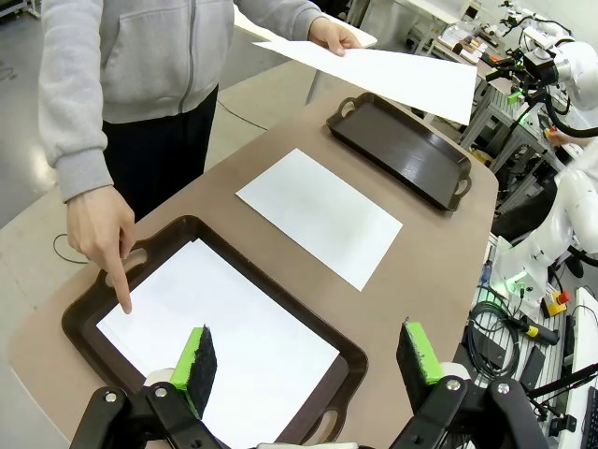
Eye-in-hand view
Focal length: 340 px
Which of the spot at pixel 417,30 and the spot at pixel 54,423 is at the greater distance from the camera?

The spot at pixel 417,30

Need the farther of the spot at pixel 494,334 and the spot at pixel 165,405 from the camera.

The spot at pixel 494,334

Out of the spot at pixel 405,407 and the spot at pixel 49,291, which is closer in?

The spot at pixel 405,407

